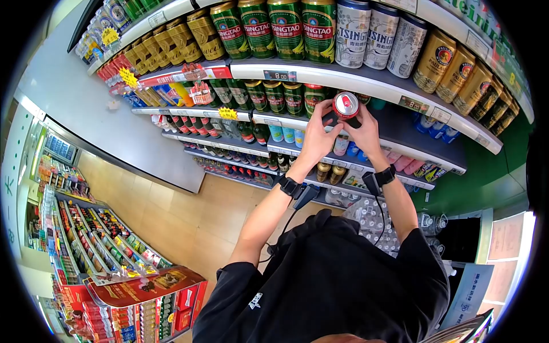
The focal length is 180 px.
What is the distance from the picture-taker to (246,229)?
1.314ft

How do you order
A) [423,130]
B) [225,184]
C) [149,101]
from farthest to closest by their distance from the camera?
[225,184], [149,101], [423,130]

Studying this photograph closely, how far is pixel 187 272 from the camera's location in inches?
55.50

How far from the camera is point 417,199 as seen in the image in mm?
916

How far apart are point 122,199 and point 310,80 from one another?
295.6cm

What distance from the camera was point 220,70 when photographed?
0.404 meters

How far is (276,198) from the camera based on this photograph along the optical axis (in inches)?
15.91

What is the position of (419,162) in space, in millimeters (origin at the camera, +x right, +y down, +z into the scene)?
(618, -34, 544)

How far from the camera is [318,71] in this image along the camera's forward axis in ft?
1.098

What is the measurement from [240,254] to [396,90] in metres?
0.503

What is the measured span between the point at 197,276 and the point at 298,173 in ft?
5.448

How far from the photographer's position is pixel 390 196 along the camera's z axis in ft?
1.274

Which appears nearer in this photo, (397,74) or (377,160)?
(397,74)

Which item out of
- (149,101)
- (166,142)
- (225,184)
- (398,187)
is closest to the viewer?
(398,187)

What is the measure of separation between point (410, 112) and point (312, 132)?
0.452 metres

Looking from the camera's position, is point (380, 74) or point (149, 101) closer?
point (380, 74)

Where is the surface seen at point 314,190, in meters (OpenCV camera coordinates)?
(0.101, 0.047, 0.408)

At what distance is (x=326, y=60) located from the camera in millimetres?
316

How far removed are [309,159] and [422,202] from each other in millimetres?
1068

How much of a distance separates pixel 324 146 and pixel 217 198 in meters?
1.628

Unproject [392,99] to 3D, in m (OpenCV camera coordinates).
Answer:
(0.271, -0.160, 0.303)

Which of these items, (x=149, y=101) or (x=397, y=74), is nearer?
(x=397, y=74)

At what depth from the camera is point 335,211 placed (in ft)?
5.217
